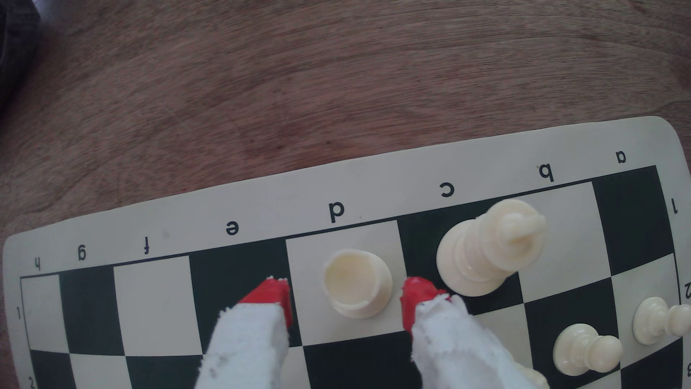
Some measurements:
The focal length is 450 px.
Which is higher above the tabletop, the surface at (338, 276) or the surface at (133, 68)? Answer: The surface at (338, 276)
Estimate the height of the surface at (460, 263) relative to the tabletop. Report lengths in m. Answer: 0.015 m
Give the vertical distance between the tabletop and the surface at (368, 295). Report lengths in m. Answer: 0.033 m
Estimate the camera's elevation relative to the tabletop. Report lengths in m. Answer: 0.147 m
